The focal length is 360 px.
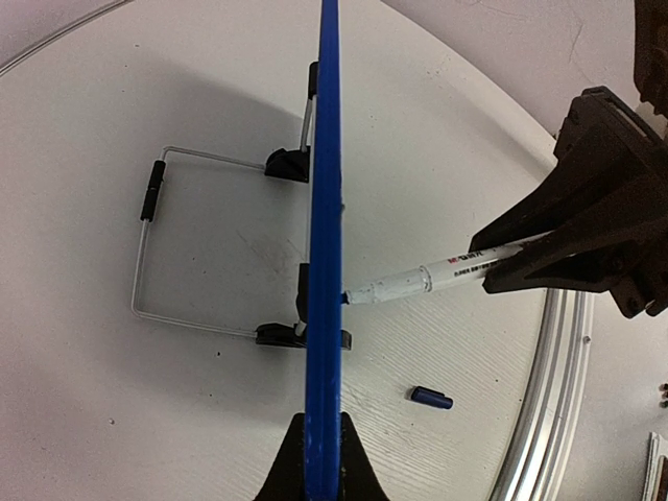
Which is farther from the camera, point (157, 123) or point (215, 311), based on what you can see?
point (157, 123)

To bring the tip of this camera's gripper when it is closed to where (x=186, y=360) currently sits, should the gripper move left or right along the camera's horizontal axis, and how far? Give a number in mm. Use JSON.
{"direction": "left", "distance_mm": 102}

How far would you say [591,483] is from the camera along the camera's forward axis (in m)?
0.304

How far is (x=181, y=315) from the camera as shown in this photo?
25.0 cm

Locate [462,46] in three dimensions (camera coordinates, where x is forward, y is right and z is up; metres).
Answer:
(0.606, 0.279, 0.399)

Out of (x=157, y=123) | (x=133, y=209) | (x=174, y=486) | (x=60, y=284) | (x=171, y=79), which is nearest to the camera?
(x=174, y=486)

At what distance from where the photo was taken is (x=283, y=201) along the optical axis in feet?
1.057

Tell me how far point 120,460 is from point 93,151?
26.3cm

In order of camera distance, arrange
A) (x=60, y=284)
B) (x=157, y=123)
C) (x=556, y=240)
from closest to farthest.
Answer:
1. (x=556, y=240)
2. (x=60, y=284)
3. (x=157, y=123)

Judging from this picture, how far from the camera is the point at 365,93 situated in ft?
1.416

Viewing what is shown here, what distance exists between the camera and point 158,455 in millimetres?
202

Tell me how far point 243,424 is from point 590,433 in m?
0.441

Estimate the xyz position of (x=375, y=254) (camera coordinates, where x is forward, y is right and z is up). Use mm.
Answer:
(333, 47, -10)

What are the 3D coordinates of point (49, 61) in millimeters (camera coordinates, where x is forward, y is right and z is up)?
(292, -325, 215)

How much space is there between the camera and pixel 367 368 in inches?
11.16

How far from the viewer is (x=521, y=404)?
1.057 ft

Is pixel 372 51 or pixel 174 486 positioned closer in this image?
pixel 174 486

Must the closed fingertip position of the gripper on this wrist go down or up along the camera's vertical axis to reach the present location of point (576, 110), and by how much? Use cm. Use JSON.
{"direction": "up", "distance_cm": 11.5}

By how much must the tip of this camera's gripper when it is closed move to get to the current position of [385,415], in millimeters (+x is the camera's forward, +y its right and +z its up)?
(177, 50, -92)

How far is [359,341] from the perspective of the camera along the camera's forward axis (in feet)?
0.956

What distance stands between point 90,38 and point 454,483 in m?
0.633

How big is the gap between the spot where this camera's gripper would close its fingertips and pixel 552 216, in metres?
0.117

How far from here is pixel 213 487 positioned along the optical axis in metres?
0.205

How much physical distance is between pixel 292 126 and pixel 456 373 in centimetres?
30.1

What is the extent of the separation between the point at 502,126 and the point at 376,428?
515 mm

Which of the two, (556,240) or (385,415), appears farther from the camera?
(385,415)

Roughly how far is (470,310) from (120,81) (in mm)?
447
